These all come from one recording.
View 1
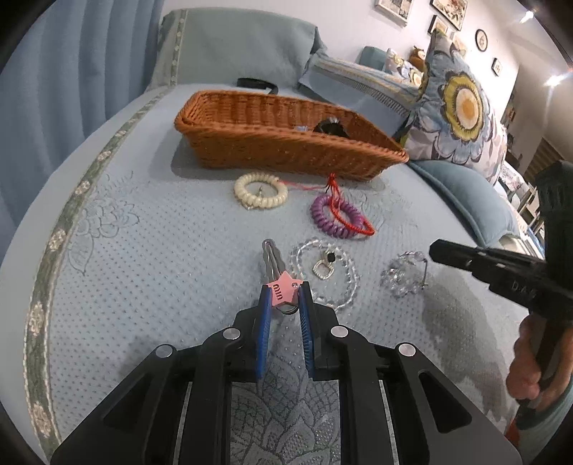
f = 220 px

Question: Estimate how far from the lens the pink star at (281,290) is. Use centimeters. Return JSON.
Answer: {"value_cm": 12.9}

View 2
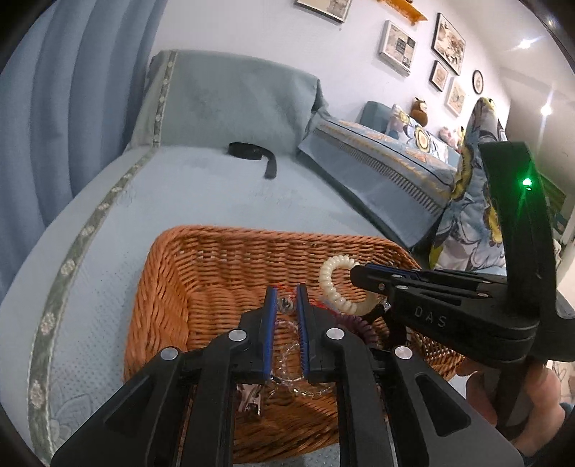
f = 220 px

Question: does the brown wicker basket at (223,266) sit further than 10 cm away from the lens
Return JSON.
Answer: {"value": true}

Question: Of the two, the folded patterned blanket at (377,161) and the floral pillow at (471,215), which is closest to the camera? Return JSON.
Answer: {"value": "floral pillow"}

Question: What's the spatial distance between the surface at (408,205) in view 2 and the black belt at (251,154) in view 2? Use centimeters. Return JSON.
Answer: {"value_cm": 58.8}

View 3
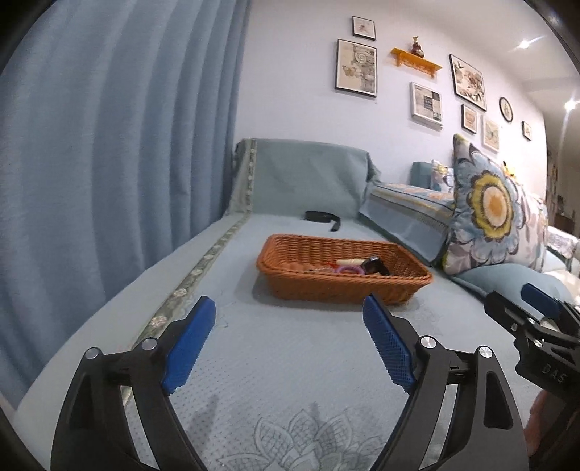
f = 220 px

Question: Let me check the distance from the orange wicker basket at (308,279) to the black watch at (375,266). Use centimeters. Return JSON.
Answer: {"value_cm": 15.9}

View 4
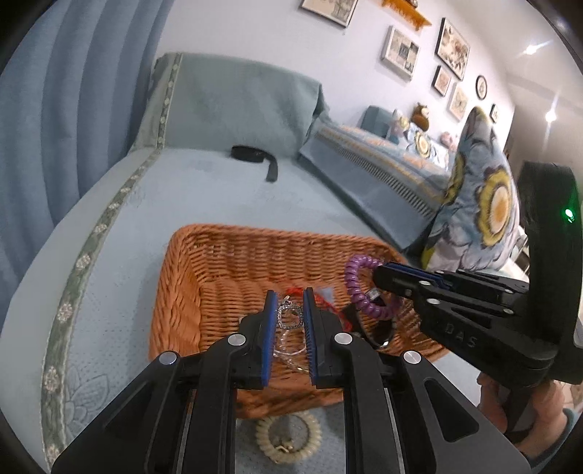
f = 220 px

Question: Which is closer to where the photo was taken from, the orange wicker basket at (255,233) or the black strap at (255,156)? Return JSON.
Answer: {"value": "orange wicker basket"}

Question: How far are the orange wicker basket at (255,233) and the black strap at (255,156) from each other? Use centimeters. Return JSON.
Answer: {"value_cm": 65.6}

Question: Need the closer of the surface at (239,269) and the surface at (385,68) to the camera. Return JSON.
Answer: {"value": "surface at (239,269)"}

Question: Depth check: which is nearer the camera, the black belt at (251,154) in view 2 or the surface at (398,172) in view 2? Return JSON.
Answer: {"value": "surface at (398,172) in view 2"}

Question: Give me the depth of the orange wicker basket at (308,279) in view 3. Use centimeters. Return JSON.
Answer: {"value_cm": 30.4}

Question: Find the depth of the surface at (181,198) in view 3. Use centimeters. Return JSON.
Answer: {"value_cm": 73.3}

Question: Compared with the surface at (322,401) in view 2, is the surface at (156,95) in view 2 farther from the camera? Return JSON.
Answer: {"value": true}

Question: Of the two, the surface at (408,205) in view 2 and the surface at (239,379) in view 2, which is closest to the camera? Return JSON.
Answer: {"value": "surface at (239,379) in view 2"}

